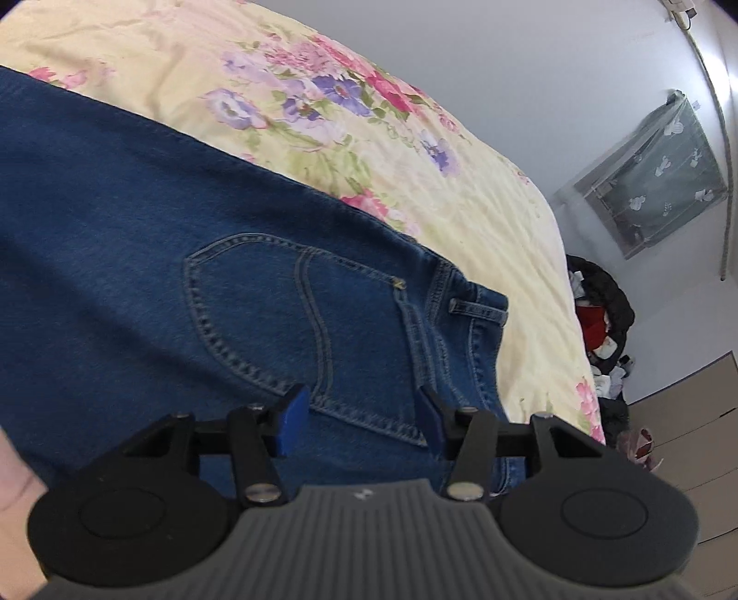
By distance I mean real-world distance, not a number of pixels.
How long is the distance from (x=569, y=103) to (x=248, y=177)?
6.031 ft

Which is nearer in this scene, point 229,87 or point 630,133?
point 229,87

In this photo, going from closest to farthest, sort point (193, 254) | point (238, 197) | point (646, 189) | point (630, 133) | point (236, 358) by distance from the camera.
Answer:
point (236, 358)
point (193, 254)
point (238, 197)
point (630, 133)
point (646, 189)

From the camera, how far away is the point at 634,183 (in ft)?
4.975

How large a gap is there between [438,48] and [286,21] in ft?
3.677

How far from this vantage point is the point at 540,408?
32.6cm

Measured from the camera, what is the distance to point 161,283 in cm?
17.5

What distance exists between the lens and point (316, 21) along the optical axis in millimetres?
1226

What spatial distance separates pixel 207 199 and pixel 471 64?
1655 mm

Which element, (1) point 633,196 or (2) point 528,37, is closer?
(2) point 528,37

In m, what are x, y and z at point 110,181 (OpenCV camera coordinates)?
(-0.186, -0.095, 0.191)

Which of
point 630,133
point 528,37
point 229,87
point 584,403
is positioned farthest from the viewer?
point 630,133

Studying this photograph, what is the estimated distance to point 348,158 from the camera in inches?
13.40

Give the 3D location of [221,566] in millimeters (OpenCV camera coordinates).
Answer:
(-21, 37, 37)

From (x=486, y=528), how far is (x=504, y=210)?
0.574 meters

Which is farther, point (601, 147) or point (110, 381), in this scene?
point (601, 147)

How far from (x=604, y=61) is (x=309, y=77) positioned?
1.718m

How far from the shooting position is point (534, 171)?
167.6 centimetres

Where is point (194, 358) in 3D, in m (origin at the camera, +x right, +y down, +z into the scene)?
(-0.088, 0.025, 0.164)

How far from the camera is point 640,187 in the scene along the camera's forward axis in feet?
4.953

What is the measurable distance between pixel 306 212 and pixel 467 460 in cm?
23.4

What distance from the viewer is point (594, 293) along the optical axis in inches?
68.76

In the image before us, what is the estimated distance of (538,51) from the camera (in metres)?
1.154
